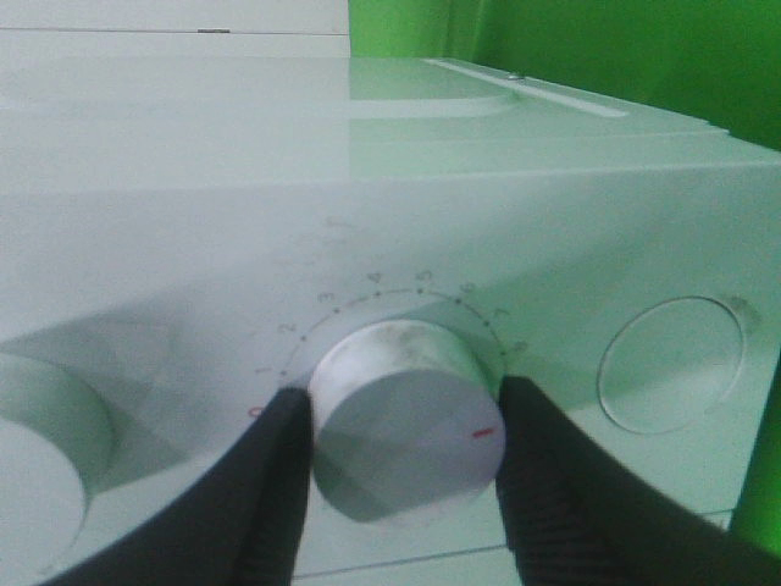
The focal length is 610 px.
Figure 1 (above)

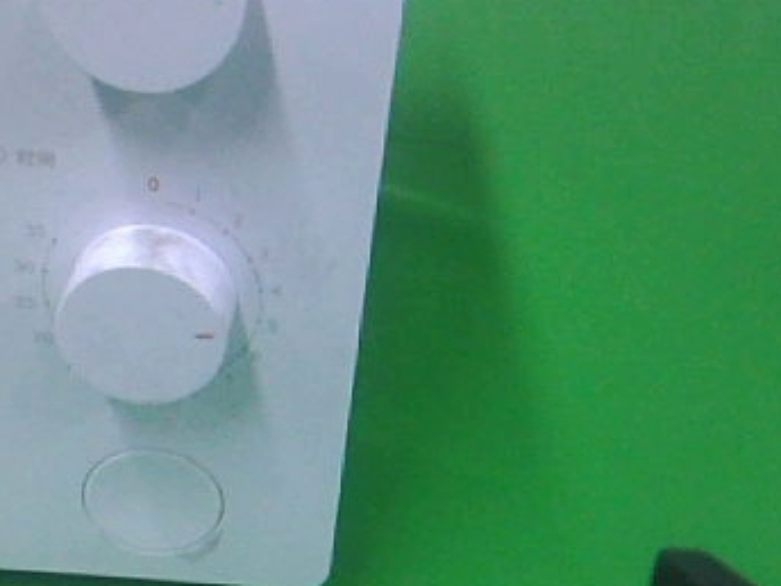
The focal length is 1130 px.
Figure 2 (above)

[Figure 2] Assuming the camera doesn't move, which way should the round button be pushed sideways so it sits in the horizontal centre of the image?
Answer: right
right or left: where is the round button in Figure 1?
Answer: right
